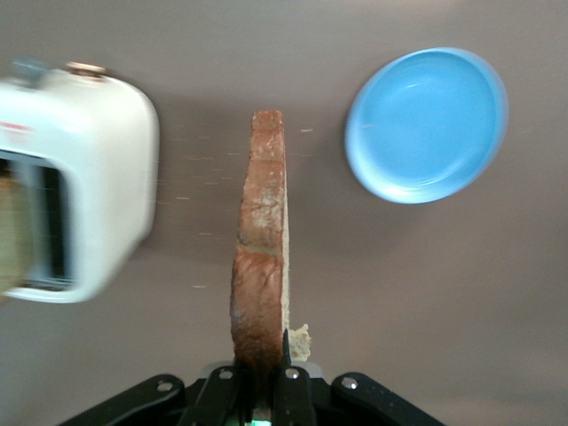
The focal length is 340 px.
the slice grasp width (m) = 0.02
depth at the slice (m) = 0.12
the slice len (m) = 0.11
